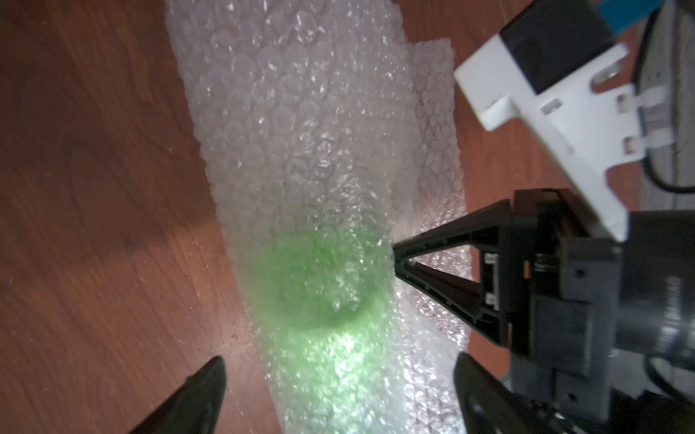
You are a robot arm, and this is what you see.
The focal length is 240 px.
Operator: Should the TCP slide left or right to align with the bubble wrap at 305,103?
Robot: Hmm, left.
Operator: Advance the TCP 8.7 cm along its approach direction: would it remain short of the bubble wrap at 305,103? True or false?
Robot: False.
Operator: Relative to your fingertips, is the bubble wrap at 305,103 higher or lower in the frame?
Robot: The bubble wrap at 305,103 is higher in the frame.
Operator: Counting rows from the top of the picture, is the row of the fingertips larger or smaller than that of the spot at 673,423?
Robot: The row number is smaller for the fingertips.
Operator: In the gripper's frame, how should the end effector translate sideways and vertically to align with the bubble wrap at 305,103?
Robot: You'd move 1.7 cm to the left and 8.3 cm up.
